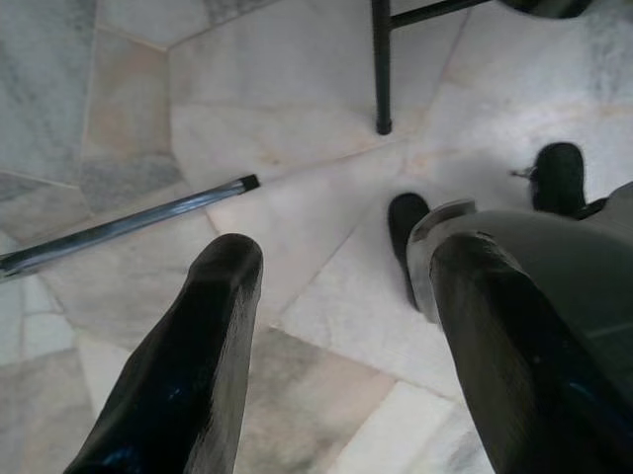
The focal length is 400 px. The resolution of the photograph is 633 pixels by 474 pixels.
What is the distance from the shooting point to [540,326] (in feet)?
0.21

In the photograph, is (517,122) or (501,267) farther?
(517,122)

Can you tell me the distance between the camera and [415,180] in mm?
558

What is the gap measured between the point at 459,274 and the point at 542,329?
0.082 feet

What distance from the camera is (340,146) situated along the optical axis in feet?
1.81

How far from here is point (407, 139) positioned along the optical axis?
1.807 feet

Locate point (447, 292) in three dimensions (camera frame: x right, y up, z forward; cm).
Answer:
(3.1, -1.3, 9.4)

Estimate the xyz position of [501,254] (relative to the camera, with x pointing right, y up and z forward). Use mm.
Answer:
(40, -3, 86)

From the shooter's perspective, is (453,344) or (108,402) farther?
(453,344)

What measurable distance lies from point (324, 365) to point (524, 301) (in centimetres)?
53.2

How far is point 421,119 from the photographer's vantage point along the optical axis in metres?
0.55

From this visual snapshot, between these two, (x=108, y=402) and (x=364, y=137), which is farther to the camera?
(x=364, y=137)

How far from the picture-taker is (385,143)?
1.811 feet

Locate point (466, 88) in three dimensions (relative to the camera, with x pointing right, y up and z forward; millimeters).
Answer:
(203, 205, 536)

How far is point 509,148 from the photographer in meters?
0.55

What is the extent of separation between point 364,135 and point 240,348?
0.51m

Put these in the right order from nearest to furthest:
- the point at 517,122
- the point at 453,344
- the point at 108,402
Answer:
1. the point at 108,402
2. the point at 453,344
3. the point at 517,122

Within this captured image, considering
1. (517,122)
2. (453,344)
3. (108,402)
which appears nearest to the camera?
(108,402)

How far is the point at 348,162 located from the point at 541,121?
0.874ft

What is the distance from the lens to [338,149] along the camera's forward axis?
554 mm

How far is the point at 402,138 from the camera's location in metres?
0.55

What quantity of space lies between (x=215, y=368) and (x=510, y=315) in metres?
0.05
